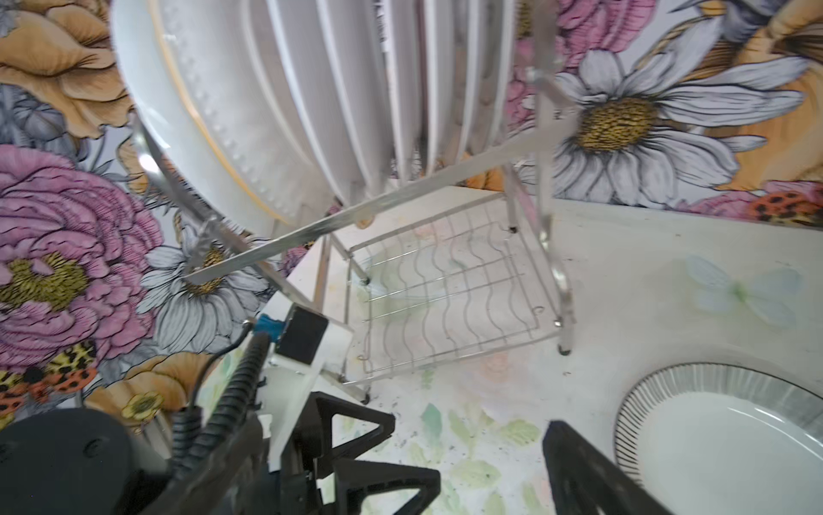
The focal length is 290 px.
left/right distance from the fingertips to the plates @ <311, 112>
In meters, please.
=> 0.058 m left, approximately.
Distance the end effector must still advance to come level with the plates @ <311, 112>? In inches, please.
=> I'd say 5.3 in.
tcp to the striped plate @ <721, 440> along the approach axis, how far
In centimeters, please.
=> The striped plate @ <721, 440> is 13.7 cm ahead.
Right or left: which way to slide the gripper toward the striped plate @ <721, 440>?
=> Confirmed: right.
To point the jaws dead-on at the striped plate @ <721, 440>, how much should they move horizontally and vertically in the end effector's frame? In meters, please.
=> The gripper should go 0.334 m right and 0.198 m down.
